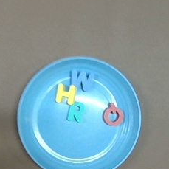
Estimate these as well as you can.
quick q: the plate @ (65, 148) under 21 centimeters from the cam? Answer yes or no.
No.
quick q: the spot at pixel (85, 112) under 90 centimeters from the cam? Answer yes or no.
Yes.
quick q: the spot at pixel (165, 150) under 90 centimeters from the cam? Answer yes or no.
Yes.
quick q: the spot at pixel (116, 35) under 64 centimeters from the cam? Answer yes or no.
Yes.
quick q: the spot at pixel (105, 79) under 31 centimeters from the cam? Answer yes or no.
No.
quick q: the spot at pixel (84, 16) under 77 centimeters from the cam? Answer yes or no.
Yes.
